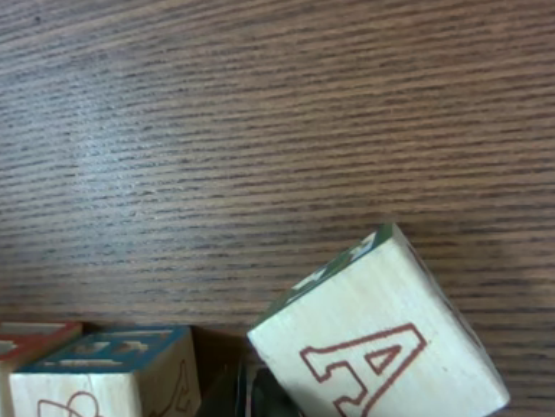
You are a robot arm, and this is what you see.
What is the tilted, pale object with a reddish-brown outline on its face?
It is a wooden alphabet block showing the letter A.

Which has the larger distance to the camera, the point at column 20, row 170 or the point at column 103, row 401? Reply in plain English.
Between the point at column 20, row 170 and the point at column 103, row 401, the greater distance from the camera belongs to the point at column 20, row 170.

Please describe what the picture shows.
A close view of a brown wood-grain surface shows a tilted block with a letter A at the lower right, with a blue-topped block and part of a red-edged block at the lower left.

Calculate the distance from the point at column 103, row 401 to the point at column 15, row 354. [inches] Reply in plain English.
The vector from the point at column 103, row 401 to the point at column 15, row 354 has a length of 1.0 inches.

Is it the case that the point at column 437, row 326 lies farther from the camera than the point at column 3, row 377? True or false?
False.

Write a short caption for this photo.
Wooden toy blocks sit along the lower edge of a dark wood-grain surface.

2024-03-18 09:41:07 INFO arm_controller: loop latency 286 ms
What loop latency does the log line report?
The log line reports a loop latency of 286 ms.

